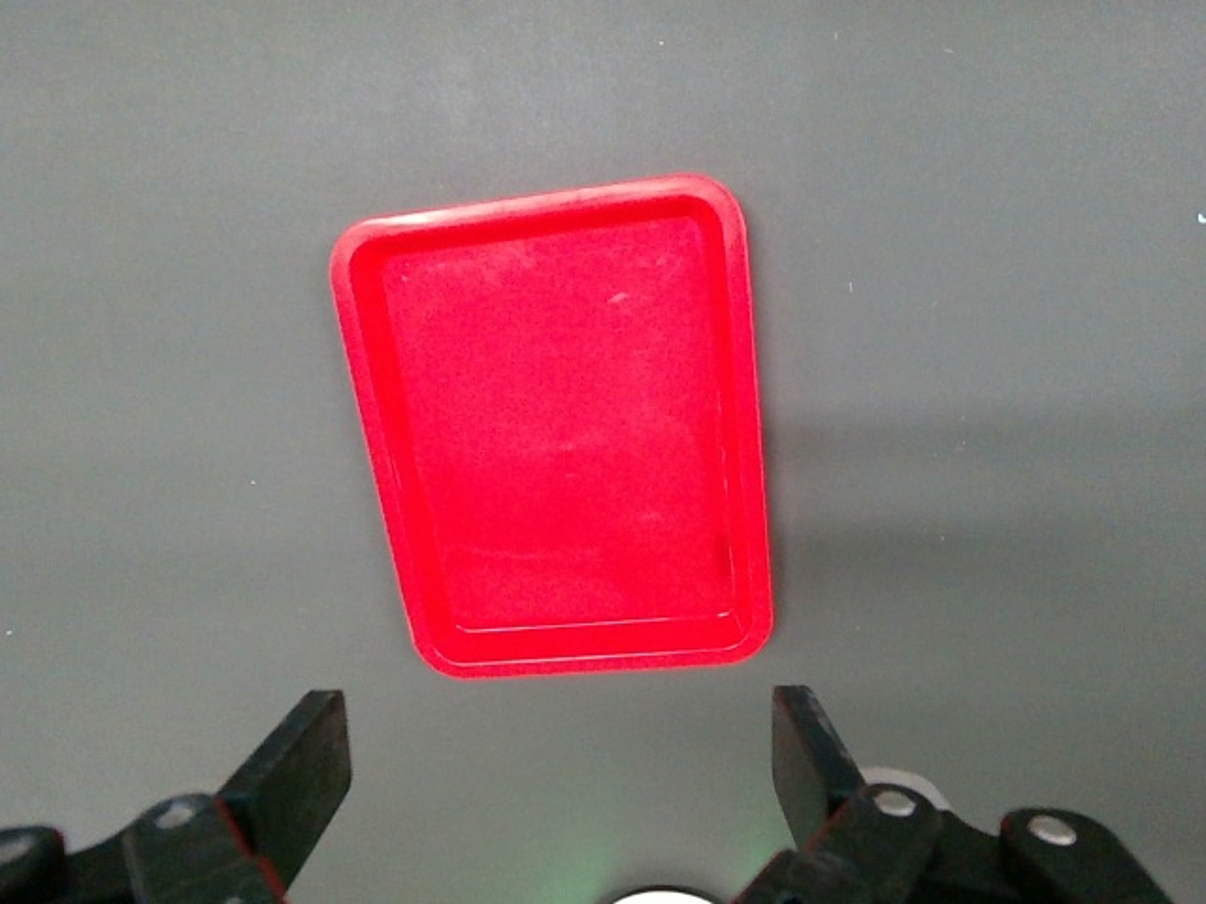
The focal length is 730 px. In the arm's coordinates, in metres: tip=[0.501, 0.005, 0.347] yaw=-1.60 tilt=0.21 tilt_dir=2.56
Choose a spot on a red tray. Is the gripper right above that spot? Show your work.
Red tray: at (551, 347)
Going straight down, the gripper lands at: (649, 416)
Gap right in the image ≈ -0.065 m
Gap up in the image ≈ 0.048 m
Image right, in the arm's axes = (cos(yaw), sin(yaw)) = (cos(-1.60), sin(-1.60)) = (-0.029, -1.000)
Image up, in the arm's axes = (-sin(yaw), cos(yaw)) = (1.000, -0.029)
Move = gap right × image right + gap up × image up = -0.065 × (-0.029, -1.000) + 0.048 × (1.000, -0.029) = (0.050, 0.064) m
Goal = tip + move = (0.501, 0.005) + (0.050, 0.064) = (0.551, 0.069) m
Length of the move = √(0.050² + 0.064²) = 0.081 m
Lined up (within 0.02 m)? 0.081 ≥ 0.02, so no
